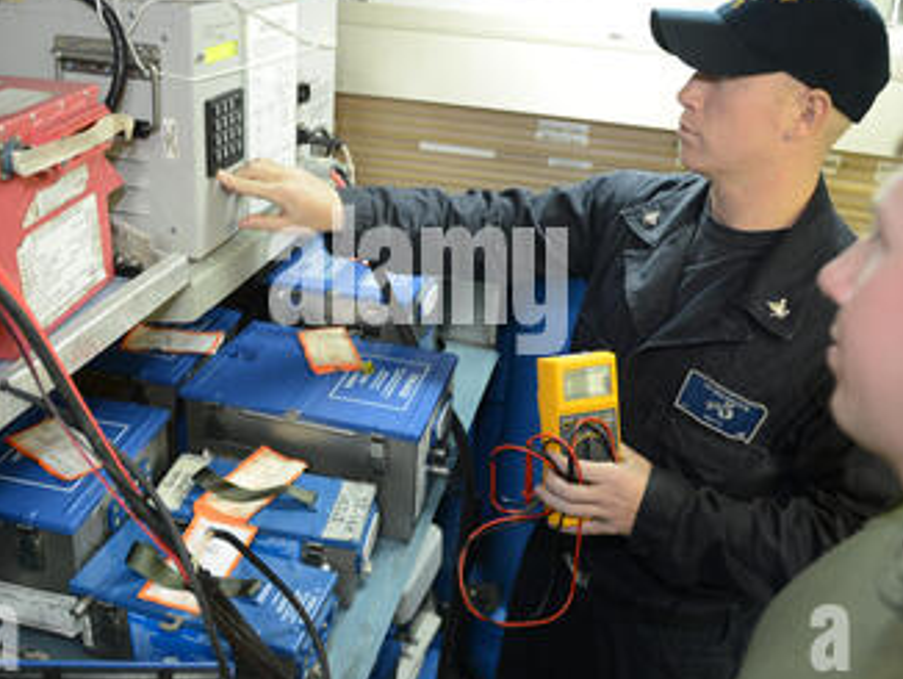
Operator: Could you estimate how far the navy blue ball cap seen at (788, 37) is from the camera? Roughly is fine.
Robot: Roughly 111 centimeters.
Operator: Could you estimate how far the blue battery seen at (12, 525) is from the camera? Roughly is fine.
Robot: Roughly 101 centimeters.
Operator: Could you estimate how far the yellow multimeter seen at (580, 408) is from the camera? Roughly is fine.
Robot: Roughly 118 centimeters.
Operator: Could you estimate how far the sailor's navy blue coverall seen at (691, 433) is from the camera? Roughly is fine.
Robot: Roughly 119 centimeters.
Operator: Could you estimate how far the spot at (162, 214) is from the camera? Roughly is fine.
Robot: Roughly 107 centimeters.
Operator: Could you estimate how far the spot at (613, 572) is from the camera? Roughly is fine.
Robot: Roughly 129 centimeters.
